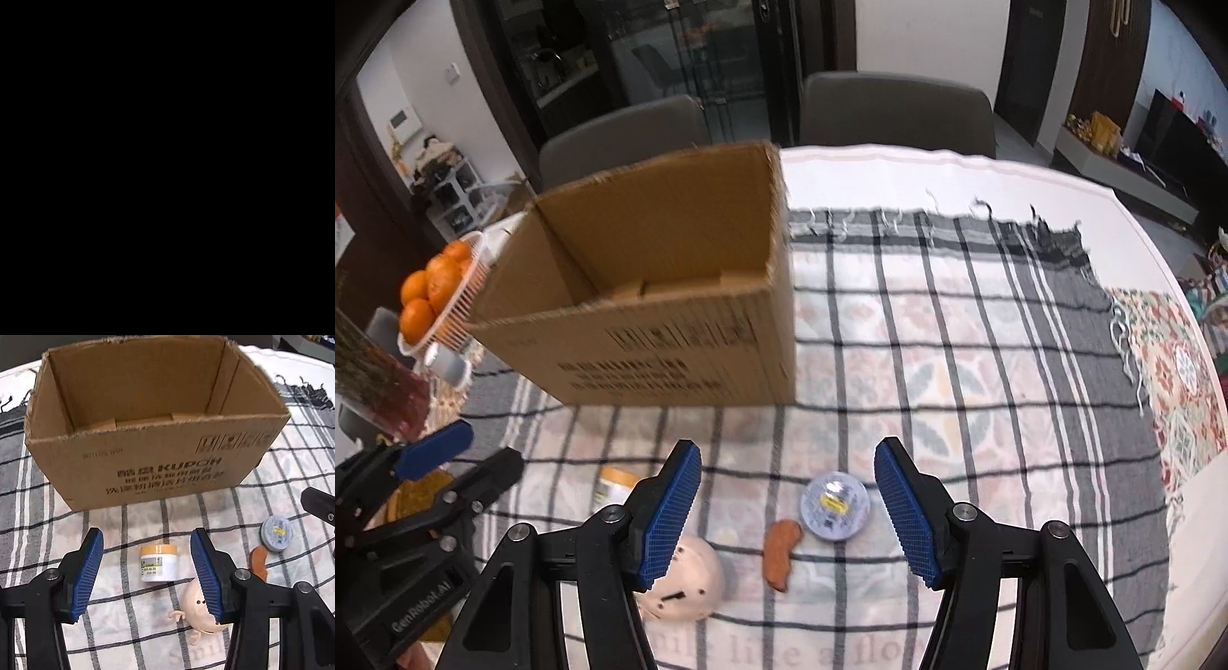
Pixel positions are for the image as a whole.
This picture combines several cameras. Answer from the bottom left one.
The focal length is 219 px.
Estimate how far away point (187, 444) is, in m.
0.176
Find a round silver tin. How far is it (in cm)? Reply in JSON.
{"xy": [276, 533], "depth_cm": 24.4}
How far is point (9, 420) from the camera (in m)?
0.357
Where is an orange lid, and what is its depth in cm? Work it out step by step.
Pixel: (159, 549)
Edge pixels: (140, 549), (176, 548)
Span in pixels = √((176 - 140)² + (549 - 548)²) = 36 px
Physical span ≈ 3.8 cm
Distance from the camera = focal length × physical span / span in pixels = 219 × 3.8 / 36 = 23.1 cm
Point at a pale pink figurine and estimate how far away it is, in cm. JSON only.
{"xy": [200, 609], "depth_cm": 18.8}
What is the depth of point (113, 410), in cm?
31.3
